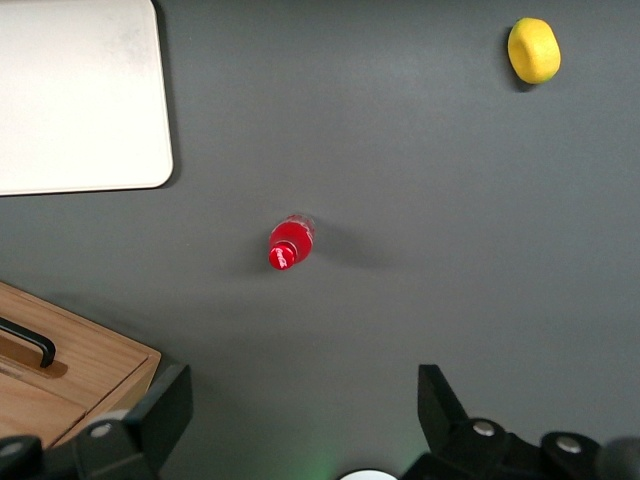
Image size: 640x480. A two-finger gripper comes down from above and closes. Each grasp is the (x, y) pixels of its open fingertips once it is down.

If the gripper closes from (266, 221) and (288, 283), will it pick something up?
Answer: Yes

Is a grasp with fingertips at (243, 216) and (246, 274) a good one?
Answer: No

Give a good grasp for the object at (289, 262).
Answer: [[253, 246], [318, 251]]

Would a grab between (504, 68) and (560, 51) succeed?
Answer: Yes

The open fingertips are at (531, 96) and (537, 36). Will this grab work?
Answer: No

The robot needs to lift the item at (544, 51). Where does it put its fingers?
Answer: [[501, 65], [559, 43]]

